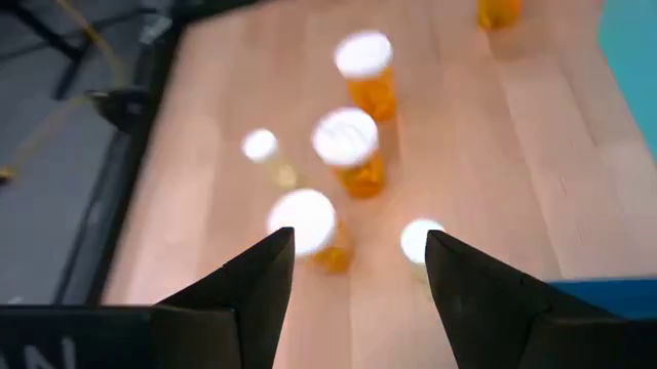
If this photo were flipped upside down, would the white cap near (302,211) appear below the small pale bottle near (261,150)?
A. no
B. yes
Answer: A
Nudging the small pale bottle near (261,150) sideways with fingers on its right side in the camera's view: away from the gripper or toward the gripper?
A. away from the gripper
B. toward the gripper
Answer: A
